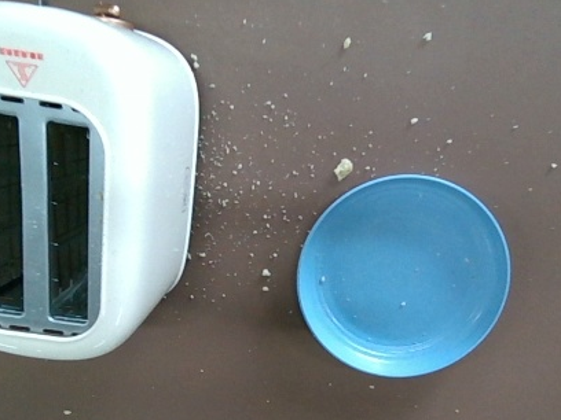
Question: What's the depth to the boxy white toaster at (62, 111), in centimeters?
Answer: 30.7 cm

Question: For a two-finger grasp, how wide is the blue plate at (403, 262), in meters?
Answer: 0.194 m

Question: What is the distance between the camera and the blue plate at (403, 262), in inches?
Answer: 19.8 in

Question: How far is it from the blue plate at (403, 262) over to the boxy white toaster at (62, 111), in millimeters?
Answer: 310 mm

